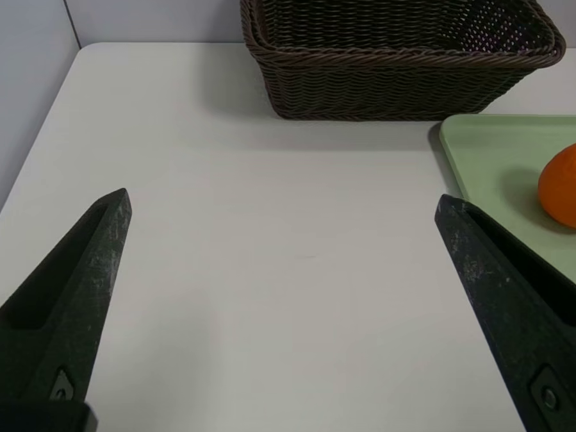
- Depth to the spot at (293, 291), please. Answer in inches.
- 12.9 in.
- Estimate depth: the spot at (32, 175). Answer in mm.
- 380 mm.
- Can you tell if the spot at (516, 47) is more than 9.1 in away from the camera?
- Yes.
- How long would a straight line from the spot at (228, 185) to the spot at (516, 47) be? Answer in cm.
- 32.7 cm.
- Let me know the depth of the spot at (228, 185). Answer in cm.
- 39.0 cm.
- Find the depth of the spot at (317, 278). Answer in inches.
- 13.2 in.
